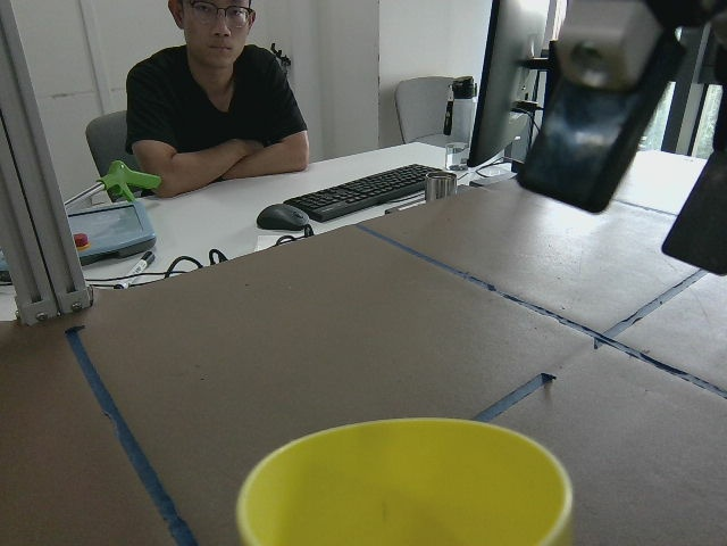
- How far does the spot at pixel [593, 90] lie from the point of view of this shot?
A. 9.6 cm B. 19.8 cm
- B
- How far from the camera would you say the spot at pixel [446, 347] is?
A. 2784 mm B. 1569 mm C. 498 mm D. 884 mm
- C
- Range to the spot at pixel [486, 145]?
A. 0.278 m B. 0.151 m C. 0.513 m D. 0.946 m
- D
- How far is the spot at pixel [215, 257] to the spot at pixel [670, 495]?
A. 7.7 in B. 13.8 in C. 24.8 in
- C
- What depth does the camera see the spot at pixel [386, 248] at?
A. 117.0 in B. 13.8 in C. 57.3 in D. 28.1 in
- D
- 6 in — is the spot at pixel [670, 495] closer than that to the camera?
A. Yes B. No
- B
